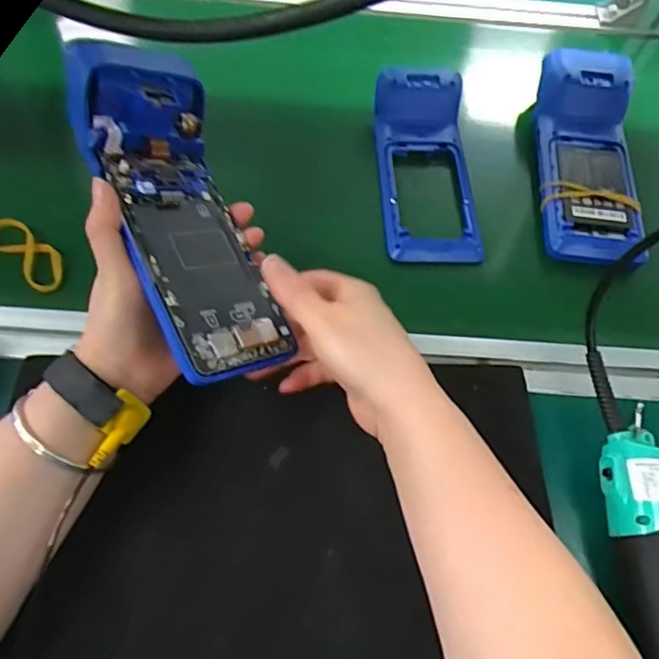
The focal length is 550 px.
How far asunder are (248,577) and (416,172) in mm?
361

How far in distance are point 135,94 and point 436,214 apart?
257 millimetres

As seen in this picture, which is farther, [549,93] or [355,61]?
[355,61]

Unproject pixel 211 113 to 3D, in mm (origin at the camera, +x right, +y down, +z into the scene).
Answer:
(-107, -196, 499)

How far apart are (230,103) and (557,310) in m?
0.361

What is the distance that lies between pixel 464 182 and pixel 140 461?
14.01 inches

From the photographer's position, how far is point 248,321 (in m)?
0.341

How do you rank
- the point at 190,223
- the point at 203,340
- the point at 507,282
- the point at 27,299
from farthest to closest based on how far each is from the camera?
the point at 27,299 → the point at 507,282 → the point at 190,223 → the point at 203,340

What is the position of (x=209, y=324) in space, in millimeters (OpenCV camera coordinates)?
(-71, -3, 322)

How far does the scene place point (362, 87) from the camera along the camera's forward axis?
588 mm

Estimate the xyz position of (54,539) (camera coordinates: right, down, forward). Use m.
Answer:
(-0.150, 0.114, 0.299)

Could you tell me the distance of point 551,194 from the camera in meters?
0.479

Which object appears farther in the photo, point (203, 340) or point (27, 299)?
point (27, 299)

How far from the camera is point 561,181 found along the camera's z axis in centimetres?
48.3

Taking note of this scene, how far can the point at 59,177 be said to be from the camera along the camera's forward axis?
0.759 m

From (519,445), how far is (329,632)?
0.172m

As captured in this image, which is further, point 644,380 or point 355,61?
point 355,61

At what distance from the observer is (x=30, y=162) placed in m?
0.691

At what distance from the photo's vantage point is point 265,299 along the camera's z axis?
35.8cm

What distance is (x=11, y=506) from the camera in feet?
0.914

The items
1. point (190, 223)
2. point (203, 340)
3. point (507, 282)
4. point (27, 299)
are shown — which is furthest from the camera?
point (27, 299)

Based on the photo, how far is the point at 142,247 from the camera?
327 mm

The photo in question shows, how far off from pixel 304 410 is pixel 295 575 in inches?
3.93
